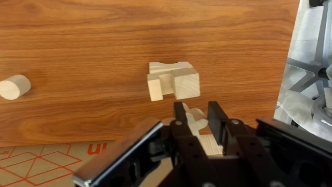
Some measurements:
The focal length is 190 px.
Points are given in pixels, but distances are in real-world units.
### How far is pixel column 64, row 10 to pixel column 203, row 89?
23.5 cm

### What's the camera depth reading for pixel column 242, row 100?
33.8 cm

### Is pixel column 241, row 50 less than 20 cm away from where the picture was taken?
no

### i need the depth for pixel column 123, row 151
9.8 cm

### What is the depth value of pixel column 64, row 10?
25.7 cm

